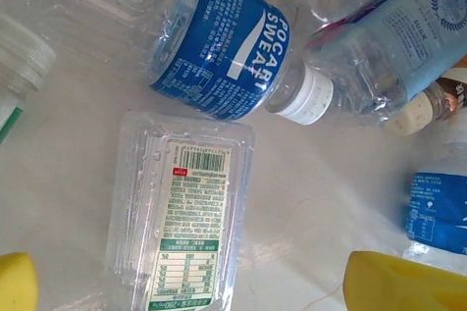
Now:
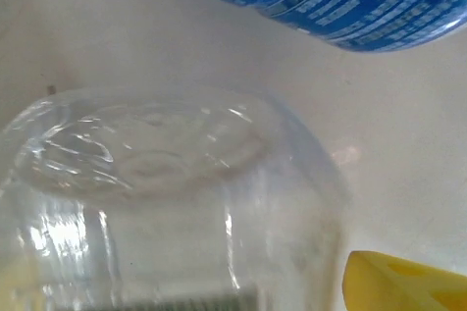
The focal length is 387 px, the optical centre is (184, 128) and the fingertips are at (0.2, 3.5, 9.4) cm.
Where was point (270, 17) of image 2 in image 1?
[184, 103]
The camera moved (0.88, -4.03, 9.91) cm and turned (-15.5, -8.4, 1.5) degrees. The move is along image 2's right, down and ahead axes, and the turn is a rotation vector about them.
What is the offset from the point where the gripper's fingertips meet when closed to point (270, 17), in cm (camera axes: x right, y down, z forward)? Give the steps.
In image 1: (184, 103)
Lens distortion: small
With the camera's turn undone = (184, 103) rotated by (15.5, 8.4, -1.5) degrees = (241, -9)
Shift in x = 241 - 270 = -29 px
Pixels from centre = 241 - 184 = 57 px
Depth = (focal length · move right - pixels from centre · move ahead) / shift = (387 · 0.88 - 57 · 9.91) / (-29) = (340.56 - 564.87) / (-29) = -224.31 / (-29) = 7.7 cm
Right of the camera = (x - centre x) · depth / focal length = (270 - 184) · 7.7 / 387 = 1.7 cm
Down from the camera = (y - centre y) · depth / focal length = (17 - 128) · 7.7 / 387 = -2.2 cm
Offset = (right, down, depth) - fingertips = (1.7, -2.2, 7.7) - (0.2, 3.5, 9.4) = (1.5, -5.7, -1.7) cm
If I closed now, would that point be between the fingertips? no
